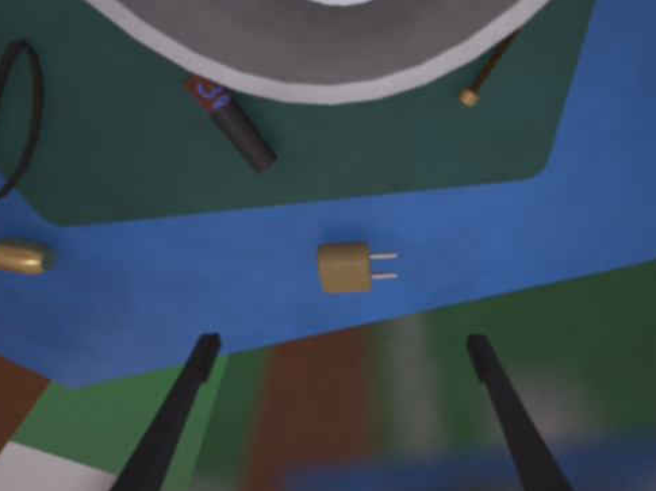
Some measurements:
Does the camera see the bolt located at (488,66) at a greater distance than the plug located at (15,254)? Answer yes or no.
No
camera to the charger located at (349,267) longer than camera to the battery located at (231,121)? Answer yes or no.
Yes
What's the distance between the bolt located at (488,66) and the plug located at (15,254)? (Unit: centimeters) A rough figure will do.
29 cm
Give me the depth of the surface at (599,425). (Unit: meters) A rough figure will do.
0.34 m
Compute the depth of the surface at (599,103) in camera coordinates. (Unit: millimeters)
151 mm
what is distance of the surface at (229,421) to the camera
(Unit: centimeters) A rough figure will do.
56 cm
